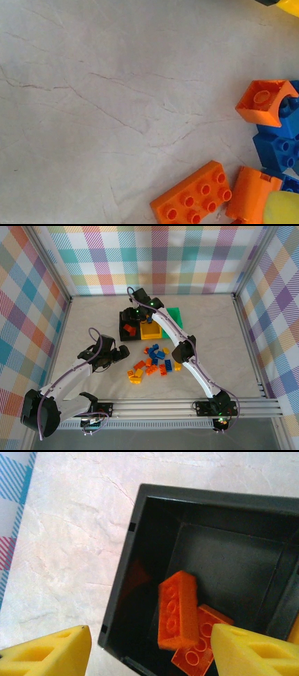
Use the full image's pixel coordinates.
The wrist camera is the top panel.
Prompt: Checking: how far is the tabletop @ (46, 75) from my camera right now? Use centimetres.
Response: 15.6 cm.

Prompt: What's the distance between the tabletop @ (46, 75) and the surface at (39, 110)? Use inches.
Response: 0.8 in.

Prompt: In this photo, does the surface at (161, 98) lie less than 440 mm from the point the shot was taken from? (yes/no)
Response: Yes.

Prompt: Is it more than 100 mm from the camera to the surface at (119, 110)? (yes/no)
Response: Yes.

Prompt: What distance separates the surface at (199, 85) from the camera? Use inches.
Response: 8.3 in.

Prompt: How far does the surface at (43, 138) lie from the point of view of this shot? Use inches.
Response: 6.2 in.

